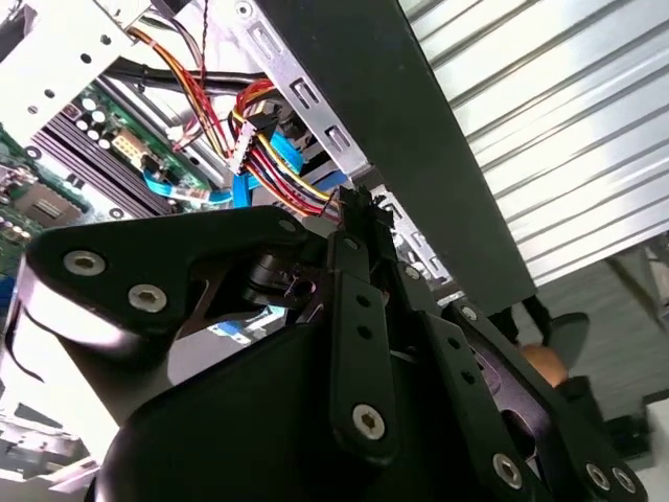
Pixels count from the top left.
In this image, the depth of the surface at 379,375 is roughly 2.9 in.
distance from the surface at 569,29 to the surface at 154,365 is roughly 14.4 in
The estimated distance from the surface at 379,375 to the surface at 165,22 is 10.7 in.
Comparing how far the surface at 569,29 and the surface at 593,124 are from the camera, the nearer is the surface at 569,29.
